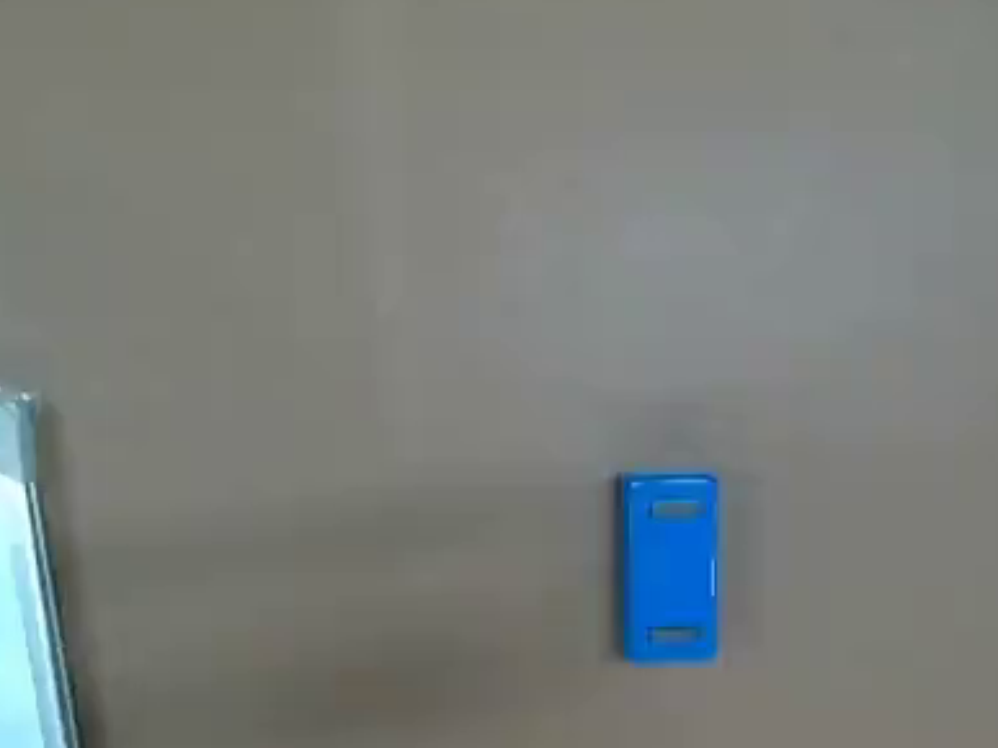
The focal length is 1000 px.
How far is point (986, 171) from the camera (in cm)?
57.4
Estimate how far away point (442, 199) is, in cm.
56.3
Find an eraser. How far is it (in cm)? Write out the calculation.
Pixel: (666, 566)
Edge pixels: (667, 473), (667, 664)
Size in the image = 664 - 473 = 191 px
Actual size ≈ 11.1 cm
Distance = focal length * actual size / size in the image = 1000 * 11.1 / 191 = 58.1 cm
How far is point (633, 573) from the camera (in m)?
0.569
